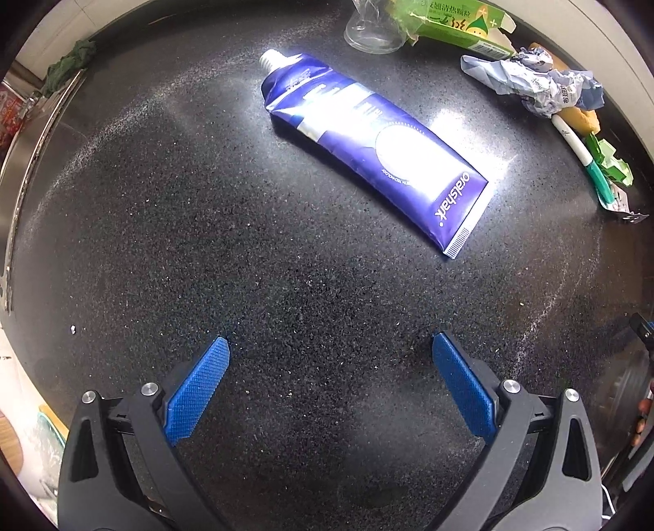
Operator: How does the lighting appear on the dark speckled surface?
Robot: Bright, with glossy reflections
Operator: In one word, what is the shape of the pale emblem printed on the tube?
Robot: Circular
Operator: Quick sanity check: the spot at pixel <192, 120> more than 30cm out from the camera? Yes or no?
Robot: No
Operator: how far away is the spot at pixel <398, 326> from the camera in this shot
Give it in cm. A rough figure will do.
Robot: Roughly 11cm.
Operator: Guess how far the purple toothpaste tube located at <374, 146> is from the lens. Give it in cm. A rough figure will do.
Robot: Around 11cm.
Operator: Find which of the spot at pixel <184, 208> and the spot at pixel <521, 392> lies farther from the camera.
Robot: The spot at pixel <184, 208>, by depth.
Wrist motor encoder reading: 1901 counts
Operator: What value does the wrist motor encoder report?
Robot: 1901 counts
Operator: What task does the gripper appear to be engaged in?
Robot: The gripper appears to be approaching a tube on the dark surface, possibly to pick it up.
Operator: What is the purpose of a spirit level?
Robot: A spirit level is used to check whether a surface is horizontal or vertical.
